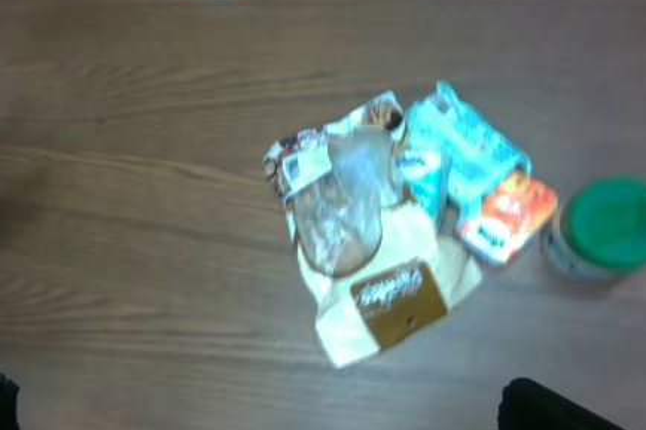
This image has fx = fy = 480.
| L/R offset to the packet at (450, 128) | 16.4 centimeters right |
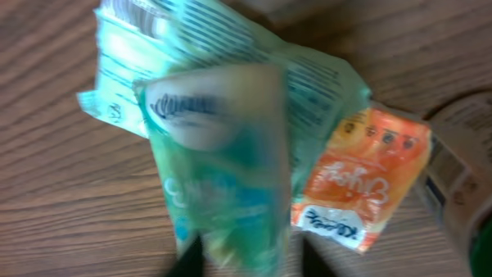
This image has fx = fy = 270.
| L/R offset to the orange packet at (372, 162) | 4.9 centimeters right |
